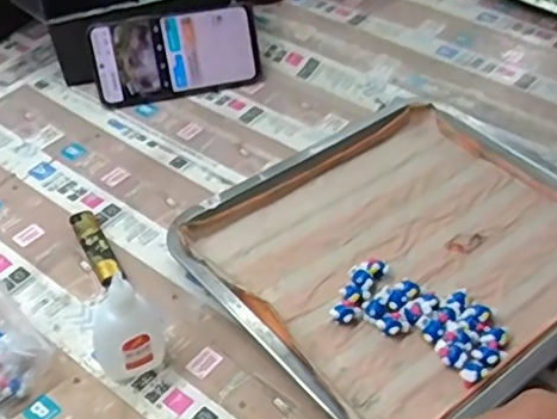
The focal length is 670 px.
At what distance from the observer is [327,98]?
670mm

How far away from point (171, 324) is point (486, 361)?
0.216 m

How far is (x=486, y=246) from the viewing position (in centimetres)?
54.2

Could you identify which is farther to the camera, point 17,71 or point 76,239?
point 17,71

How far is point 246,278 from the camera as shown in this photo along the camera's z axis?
1.667 feet

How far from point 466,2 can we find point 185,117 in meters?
0.325

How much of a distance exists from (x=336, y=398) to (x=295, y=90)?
354 millimetres

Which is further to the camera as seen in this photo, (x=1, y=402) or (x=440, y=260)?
(x=440, y=260)

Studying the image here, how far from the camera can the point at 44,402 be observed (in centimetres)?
42.2

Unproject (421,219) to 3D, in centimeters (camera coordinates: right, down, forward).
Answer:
(11.5, 0.9, 55.4)

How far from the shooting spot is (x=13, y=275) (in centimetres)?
49.7

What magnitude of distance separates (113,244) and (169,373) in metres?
0.131

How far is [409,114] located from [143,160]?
0.246 m

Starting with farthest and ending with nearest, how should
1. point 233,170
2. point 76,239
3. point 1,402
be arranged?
point 233,170 → point 76,239 → point 1,402

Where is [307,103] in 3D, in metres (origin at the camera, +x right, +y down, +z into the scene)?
(0.027, -0.102, 0.669)

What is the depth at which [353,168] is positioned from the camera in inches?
23.17

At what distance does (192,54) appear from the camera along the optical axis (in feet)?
2.173

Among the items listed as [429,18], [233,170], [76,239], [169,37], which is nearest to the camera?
[76,239]

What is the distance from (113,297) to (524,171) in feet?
1.192

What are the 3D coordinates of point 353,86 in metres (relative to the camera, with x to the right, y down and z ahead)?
(0.072, -0.118, 0.673)

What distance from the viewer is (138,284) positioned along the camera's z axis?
1.630 feet

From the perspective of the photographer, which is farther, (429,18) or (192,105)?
(429,18)

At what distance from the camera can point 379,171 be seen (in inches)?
23.27
